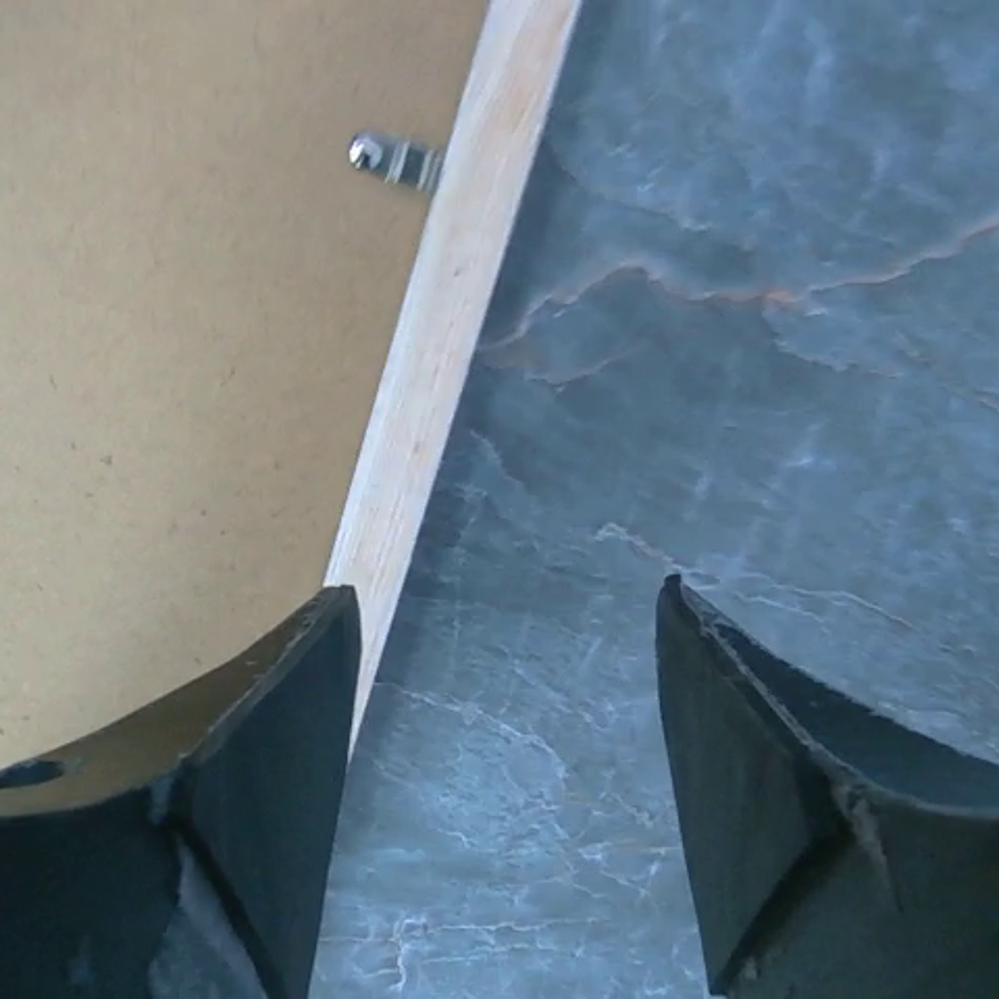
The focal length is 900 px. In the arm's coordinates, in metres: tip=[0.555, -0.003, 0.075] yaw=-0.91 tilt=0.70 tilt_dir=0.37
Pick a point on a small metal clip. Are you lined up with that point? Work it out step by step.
Small metal clip: pixel (400, 161)
Going straight down, the gripper lands at: (447, 518)
Gap right in the picture ≈ -0.009 m
Gap up in the picture ≈ 0.078 m
Picture right, in the arm's axes = (cos(yaw), sin(yaw)) = (cos(-0.91), sin(-0.91)) = (0.614, -0.790)
Picture up, in the arm's axes = (-sin(yaw), cos(yaw)) = (0.790, 0.614)
Move = gap right * picture right + gap up * picture up = -0.009 * (0.614, -0.790) + 0.078 * (0.790, 0.614) = (0.056, 0.055) m
Target = tip + move = (0.555, -0.003) + (0.056, 0.055) = (0.611, 0.052) m
Distance to move = sqrt(0.056^2 + 0.055^2) = 0.078 m
Lined up (within 0.02 m)? 0.078 >= 0.02, so no
